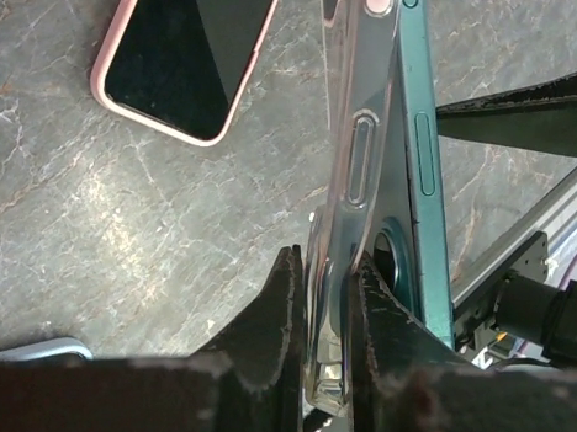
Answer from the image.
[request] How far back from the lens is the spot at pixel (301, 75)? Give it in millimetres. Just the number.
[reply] 335
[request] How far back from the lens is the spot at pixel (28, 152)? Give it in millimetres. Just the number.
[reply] 251
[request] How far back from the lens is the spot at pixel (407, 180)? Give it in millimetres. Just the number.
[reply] 113
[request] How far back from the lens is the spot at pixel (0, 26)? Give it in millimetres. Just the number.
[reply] 232
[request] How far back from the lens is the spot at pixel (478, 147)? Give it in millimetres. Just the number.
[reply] 483
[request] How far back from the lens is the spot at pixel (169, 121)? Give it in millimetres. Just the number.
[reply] 277
